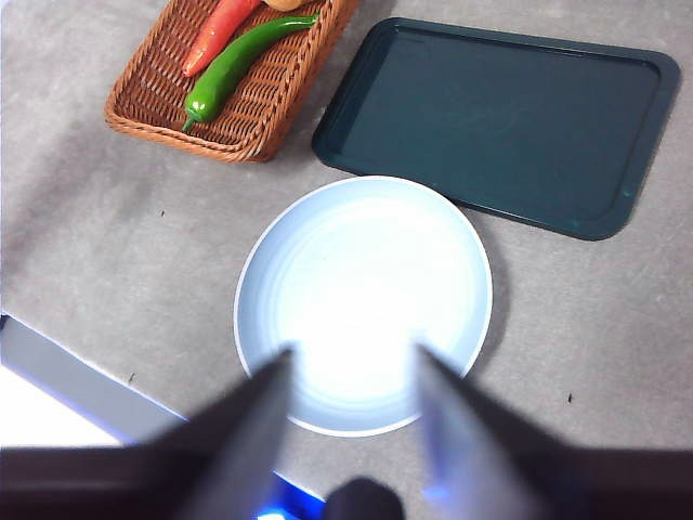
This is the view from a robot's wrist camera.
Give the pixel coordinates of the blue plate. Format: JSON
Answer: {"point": [364, 303]}
